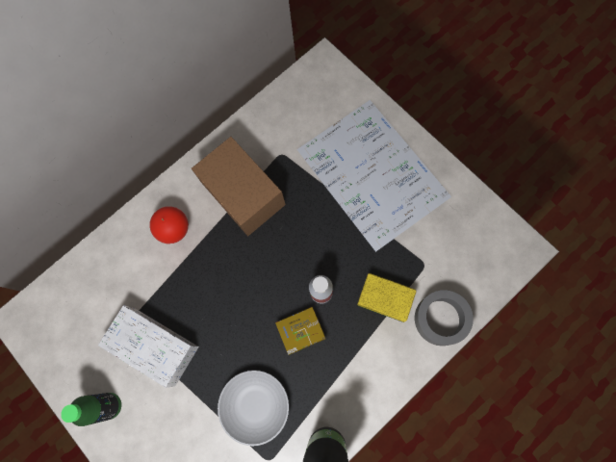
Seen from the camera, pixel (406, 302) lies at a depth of 104 centimetres.
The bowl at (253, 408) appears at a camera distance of 103 centimetres.
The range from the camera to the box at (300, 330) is 104 centimetres.
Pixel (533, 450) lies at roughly 169 centimetres from the camera.
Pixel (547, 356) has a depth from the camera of 176 centimetres.
